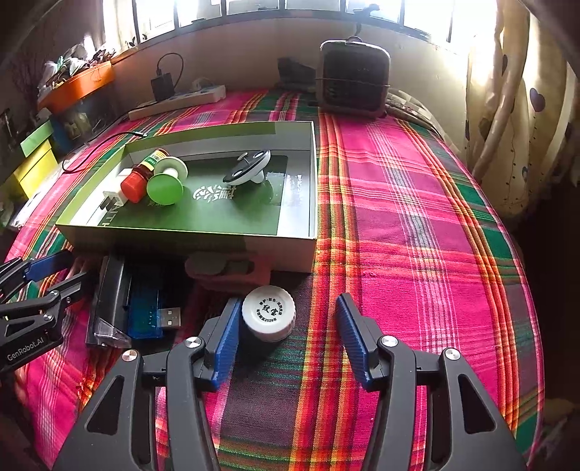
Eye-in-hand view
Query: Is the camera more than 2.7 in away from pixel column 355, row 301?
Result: yes
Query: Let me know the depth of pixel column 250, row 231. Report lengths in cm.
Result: 15.9 cm
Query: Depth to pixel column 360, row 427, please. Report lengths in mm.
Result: 81 mm
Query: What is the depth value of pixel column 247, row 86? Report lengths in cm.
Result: 45.3 cm
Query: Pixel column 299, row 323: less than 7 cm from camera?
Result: no
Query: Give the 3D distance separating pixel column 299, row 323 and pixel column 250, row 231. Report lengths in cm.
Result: 7.4 cm
